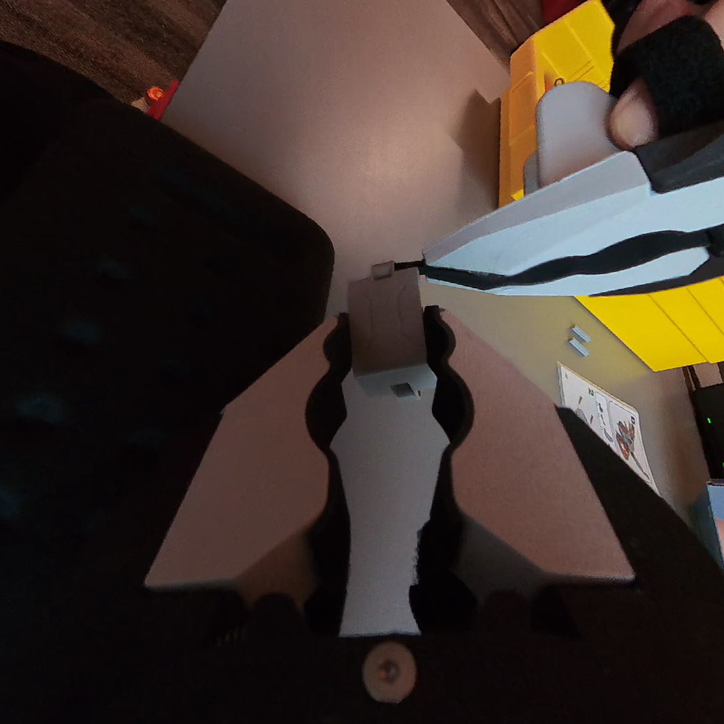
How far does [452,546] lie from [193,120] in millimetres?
197

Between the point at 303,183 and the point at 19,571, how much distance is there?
183 mm

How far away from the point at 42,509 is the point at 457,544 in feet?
0.30

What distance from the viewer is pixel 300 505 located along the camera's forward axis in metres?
0.07

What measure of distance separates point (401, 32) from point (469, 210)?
151 millimetres

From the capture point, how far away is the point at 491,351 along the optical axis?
110 millimetres

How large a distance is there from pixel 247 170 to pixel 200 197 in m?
0.05

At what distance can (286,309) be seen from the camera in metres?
0.17

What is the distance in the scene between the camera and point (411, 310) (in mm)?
139

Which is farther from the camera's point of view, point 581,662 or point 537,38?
point 537,38

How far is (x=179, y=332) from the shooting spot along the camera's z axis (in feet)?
0.45

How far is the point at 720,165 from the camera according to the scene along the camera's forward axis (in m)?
0.10

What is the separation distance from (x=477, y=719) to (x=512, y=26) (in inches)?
152.79

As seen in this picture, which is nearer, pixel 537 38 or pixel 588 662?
pixel 588 662

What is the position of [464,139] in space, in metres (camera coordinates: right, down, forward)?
(0.083, -0.176, 0.349)

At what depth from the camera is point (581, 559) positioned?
6.4cm

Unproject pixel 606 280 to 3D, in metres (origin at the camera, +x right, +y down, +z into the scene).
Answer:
(0.087, -0.029, 0.154)

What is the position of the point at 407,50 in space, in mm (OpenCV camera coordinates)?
(37, -235, 337)

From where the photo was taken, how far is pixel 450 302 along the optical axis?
0.875 feet

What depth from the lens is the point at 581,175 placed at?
0.390 feet
